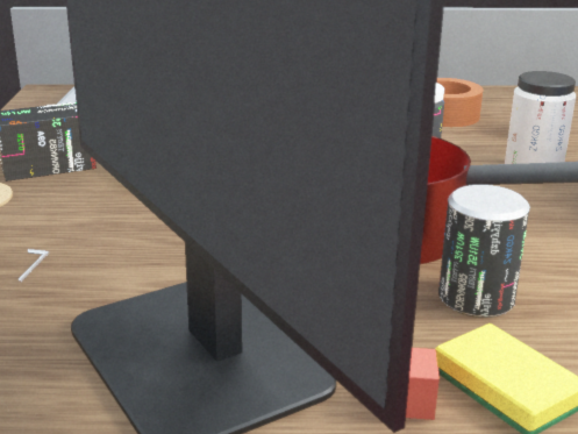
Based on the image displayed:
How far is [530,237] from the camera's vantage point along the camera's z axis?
0.93 metres

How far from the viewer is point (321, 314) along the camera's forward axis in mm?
496

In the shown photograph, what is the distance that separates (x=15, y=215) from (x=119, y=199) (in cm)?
12.7

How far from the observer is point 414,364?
0.64 metres

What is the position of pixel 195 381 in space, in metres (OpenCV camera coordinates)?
(-0.077, 0.135, 0.662)

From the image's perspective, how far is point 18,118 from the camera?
1.05 metres

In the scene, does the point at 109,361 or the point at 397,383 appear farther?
the point at 109,361

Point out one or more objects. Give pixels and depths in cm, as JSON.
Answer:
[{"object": "sponge", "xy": [511, 379], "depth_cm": 64.7}, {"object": "jar", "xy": [541, 118], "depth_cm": 102.9}, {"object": "monitor", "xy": [259, 151], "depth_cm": 51.6}]

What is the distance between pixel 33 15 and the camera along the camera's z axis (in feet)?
4.63

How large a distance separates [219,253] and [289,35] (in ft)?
0.68

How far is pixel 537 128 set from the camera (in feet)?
3.40

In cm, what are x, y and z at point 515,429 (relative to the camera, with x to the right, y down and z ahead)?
(17.6, 16.5, 63.1)

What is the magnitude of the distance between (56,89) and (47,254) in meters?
0.65

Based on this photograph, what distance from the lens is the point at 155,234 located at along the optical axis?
3.025 ft

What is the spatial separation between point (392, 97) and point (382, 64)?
0.02m

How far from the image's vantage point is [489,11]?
1.42 meters
